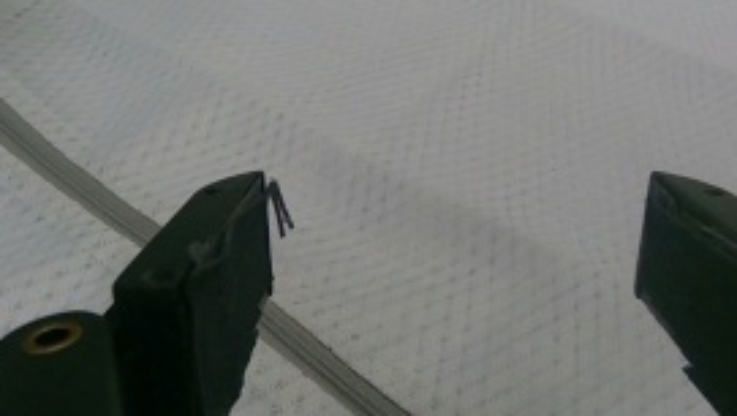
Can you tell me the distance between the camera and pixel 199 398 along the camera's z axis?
0.074m

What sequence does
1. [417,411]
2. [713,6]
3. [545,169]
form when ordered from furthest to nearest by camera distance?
[713,6] → [545,169] → [417,411]

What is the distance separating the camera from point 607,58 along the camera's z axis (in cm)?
27.8

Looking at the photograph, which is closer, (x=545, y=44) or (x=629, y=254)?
(x=629, y=254)

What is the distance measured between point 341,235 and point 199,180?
0.184ft

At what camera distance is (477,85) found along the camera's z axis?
259 mm

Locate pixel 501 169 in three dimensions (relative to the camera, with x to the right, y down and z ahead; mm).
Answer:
(52, -15, 226)

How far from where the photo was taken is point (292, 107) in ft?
0.799

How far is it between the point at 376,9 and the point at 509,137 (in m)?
0.108

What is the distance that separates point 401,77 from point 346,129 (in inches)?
1.70

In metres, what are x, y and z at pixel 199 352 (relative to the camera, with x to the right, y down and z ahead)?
(-0.020, 0.017, 0.073)

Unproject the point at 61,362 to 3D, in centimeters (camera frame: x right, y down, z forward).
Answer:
(-3.3, 1.6, 6.6)

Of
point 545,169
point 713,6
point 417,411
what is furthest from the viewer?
point 713,6

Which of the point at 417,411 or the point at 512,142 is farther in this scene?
the point at 512,142

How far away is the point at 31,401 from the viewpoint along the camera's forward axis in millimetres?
61

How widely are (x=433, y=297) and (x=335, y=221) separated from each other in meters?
0.044

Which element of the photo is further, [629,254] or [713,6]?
[713,6]

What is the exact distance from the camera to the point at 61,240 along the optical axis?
0.650 ft

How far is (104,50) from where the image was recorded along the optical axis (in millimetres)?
265

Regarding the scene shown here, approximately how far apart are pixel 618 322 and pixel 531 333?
0.029 metres

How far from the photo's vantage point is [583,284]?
19.4 centimetres

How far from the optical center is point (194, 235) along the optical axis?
0.081 metres

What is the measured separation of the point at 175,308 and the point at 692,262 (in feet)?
0.227
